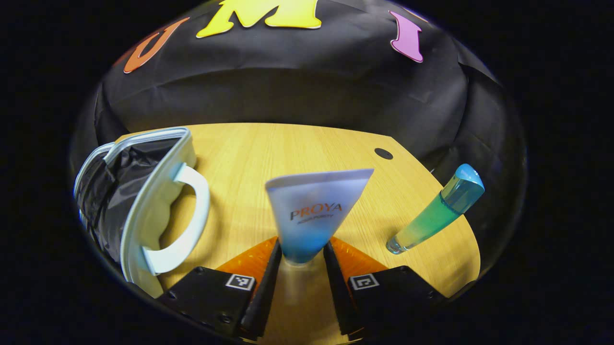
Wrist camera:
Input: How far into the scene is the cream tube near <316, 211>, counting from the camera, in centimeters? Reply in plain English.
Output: From where the picture was taken, the cream tube near <316, 211> is about 7.4 cm away.
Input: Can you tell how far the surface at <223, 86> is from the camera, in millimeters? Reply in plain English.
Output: The surface at <223, 86> sits 291 mm from the camera.
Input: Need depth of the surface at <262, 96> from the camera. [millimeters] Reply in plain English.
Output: The distance from the camera to the surface at <262, 96> is 337 mm.
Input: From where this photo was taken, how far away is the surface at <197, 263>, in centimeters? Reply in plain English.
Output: The camera sees the surface at <197, 263> at a depth of 10.5 cm.
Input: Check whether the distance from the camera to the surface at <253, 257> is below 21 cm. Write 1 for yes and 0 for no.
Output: 1
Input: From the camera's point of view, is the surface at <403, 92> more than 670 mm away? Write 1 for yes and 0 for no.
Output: 0
